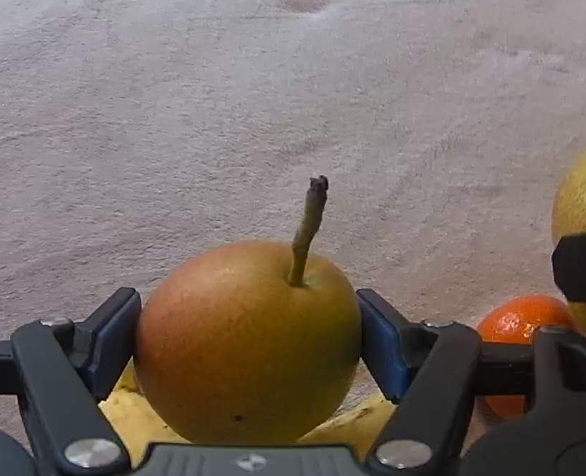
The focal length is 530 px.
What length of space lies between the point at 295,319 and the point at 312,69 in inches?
9.02

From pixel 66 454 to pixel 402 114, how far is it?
257 mm

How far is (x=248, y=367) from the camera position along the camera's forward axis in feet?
0.375

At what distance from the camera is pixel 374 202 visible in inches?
9.85

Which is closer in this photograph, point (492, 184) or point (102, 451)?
point (102, 451)

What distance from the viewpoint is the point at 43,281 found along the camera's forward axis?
24.6 centimetres

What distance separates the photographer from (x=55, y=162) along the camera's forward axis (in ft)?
0.965

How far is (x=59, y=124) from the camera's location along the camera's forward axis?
31.3 cm

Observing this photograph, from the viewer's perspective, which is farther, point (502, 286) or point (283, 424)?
point (502, 286)

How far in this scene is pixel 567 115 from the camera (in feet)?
0.878

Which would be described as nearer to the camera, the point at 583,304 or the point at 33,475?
the point at 33,475

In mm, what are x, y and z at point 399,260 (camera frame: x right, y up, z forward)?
(47, -10, 232)

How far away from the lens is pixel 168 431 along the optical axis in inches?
6.88

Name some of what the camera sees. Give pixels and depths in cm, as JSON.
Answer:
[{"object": "russet pear", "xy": [247, 340], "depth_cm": 11.5}, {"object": "pink plush blanket", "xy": [247, 16], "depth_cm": 35.7}, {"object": "mandarin", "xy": [520, 326], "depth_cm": 17.0}, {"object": "banana", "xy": [133, 408], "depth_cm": 18.5}]

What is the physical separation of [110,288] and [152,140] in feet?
0.319

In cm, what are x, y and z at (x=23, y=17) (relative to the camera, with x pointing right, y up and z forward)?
(-24.6, 19.7, 40.9)

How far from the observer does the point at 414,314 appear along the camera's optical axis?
0.712 ft

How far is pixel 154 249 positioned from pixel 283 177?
73mm
